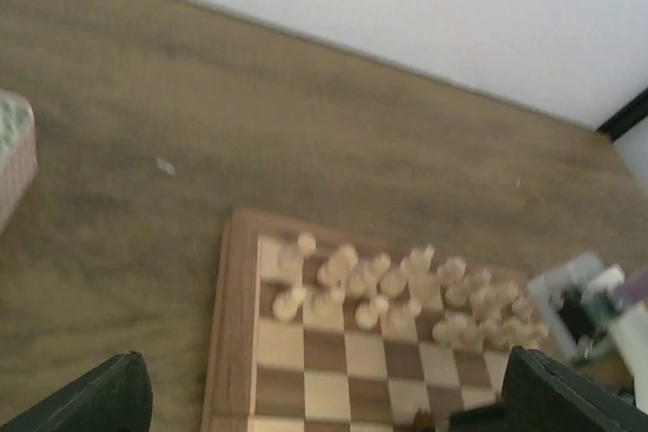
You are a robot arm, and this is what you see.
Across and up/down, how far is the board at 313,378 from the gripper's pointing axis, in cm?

You'd move 0.8 centimetres to the left and 14.5 centimetres down.

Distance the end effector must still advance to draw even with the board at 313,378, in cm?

Still 14.6 centimetres.

